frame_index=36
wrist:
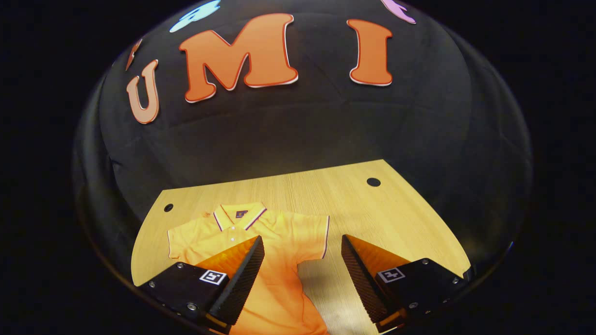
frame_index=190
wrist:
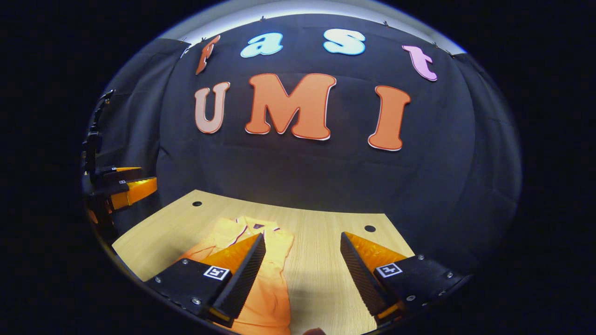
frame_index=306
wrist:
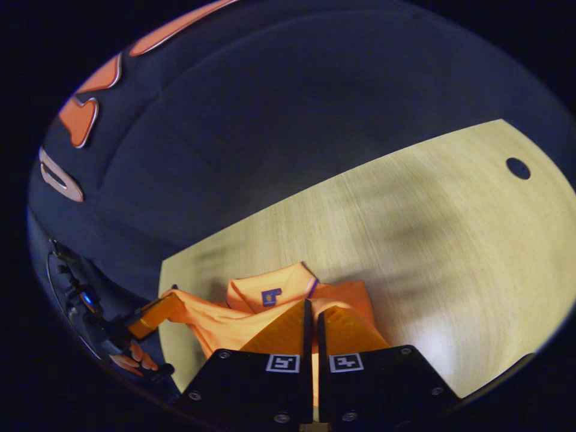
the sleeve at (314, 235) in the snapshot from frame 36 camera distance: 356mm.
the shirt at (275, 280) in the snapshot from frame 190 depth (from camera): 278mm.
